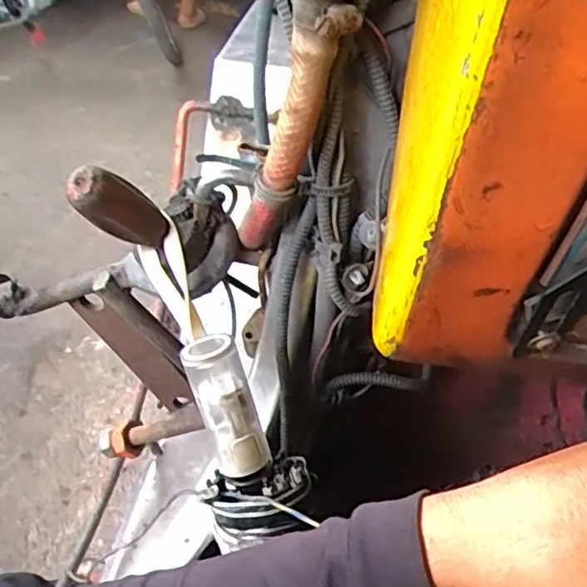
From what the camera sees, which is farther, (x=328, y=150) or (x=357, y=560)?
(x=328, y=150)

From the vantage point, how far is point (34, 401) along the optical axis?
58.03 inches

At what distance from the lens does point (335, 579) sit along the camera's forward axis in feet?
0.658

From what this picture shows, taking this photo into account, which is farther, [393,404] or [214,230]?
[393,404]

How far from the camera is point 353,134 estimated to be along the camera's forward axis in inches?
13.07

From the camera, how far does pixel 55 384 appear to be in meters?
1.542

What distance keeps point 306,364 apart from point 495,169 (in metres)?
0.259

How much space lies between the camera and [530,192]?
189mm

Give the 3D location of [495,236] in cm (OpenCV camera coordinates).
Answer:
(6.6, -1.9, 20.4)

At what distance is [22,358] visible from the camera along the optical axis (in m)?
1.660

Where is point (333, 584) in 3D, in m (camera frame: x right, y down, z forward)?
(0.013, 0.093, 0.201)

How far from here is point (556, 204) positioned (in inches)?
7.59

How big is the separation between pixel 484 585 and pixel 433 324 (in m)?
0.098

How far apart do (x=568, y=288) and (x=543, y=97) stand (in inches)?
2.94

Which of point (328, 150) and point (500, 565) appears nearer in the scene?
point (500, 565)

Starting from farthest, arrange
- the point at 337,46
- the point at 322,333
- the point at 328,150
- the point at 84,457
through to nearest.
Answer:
the point at 84,457, the point at 322,333, the point at 328,150, the point at 337,46

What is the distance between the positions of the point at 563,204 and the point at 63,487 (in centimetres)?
130.0

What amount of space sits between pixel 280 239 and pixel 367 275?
5.8cm

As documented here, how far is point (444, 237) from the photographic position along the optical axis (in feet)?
0.678

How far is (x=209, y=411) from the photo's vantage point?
0.355 m

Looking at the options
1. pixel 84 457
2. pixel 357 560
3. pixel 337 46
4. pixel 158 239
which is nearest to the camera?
pixel 357 560

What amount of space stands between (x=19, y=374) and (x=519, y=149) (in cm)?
165.2

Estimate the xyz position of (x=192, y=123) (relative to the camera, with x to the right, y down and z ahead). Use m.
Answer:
(-0.122, -0.205, 0.754)
